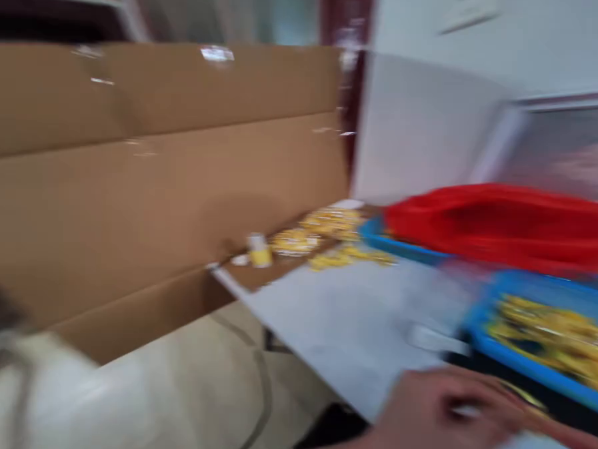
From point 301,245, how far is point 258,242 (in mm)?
106

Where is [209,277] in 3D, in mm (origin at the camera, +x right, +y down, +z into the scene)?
(-210, 166, 482)

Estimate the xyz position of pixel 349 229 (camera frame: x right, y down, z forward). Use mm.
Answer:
(128, 19, 550)

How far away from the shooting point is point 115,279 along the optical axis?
40.1cm

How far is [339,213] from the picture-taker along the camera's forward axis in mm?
541

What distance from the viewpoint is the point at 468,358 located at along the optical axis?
28.4cm

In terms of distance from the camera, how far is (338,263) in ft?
1.560

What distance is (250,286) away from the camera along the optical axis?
1.418ft

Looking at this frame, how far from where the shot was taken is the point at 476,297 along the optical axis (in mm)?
375

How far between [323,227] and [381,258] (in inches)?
6.44

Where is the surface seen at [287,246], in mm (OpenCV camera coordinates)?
(-29, 72, 519)

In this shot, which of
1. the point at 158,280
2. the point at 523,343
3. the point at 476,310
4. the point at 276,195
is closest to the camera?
the point at 523,343

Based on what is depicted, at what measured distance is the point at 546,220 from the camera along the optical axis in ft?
1.379

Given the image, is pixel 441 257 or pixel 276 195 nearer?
pixel 441 257

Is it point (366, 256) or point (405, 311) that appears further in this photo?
point (366, 256)

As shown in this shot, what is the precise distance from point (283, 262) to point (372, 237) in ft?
0.767

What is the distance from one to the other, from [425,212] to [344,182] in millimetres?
371

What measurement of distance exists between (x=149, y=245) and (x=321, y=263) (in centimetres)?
36.2

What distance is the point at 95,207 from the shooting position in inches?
14.17

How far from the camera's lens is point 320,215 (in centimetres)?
56.6

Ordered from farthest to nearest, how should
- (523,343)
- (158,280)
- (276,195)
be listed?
(276,195) → (158,280) → (523,343)

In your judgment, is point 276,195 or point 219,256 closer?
point 219,256

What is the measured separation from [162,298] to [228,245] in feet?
0.685
